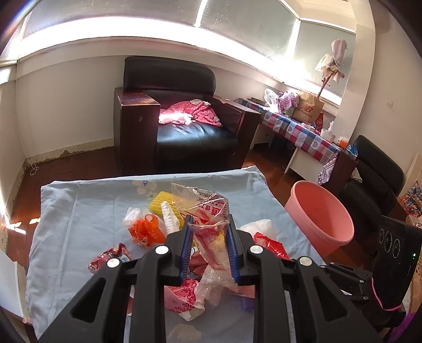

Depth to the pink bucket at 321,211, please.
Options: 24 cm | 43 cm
43 cm
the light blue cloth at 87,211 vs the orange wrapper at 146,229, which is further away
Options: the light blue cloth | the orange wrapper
the light blue cloth
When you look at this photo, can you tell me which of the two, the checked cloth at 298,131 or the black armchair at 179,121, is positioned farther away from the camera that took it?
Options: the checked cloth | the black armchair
the checked cloth
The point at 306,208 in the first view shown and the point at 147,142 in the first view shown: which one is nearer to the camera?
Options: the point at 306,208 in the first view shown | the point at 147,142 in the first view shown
the point at 306,208 in the first view shown
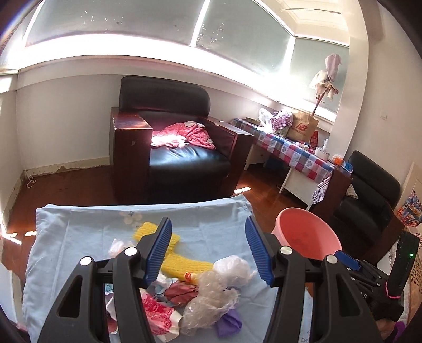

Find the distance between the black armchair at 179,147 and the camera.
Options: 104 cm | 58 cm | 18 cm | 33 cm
104 cm
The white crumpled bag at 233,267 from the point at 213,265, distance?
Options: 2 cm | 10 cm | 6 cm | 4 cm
4 cm
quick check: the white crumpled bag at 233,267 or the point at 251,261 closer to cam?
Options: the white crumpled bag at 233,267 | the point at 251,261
the white crumpled bag at 233,267
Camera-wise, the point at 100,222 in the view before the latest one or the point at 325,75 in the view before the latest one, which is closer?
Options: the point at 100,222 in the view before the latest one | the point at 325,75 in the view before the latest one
the point at 100,222 in the view before the latest one
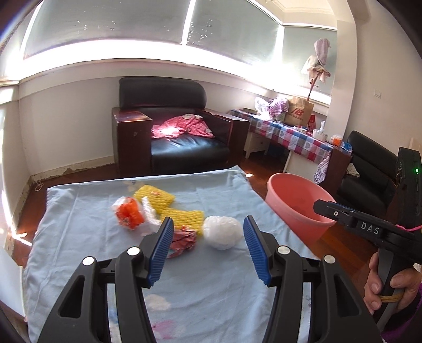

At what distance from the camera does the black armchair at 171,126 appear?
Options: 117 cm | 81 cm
117 cm
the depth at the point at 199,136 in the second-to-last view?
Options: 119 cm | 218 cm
119 cm
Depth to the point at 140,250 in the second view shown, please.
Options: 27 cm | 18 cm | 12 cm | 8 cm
8 cm
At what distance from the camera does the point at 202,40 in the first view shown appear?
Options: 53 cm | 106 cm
106 cm
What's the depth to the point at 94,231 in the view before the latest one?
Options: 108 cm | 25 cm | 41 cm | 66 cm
25 cm
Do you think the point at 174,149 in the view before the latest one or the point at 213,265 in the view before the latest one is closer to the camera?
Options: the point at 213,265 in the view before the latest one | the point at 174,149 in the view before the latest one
the point at 213,265 in the view before the latest one
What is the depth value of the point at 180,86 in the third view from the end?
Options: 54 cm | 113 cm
113 cm
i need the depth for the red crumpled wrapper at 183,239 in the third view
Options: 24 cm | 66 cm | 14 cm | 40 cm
24 cm
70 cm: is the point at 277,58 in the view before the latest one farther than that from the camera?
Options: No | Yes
Yes
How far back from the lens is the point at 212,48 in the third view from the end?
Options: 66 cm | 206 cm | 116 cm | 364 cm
116 cm
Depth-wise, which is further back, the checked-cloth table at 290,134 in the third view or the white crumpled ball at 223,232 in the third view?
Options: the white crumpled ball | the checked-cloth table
the checked-cloth table
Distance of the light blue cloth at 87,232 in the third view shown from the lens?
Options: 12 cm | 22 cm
22 cm
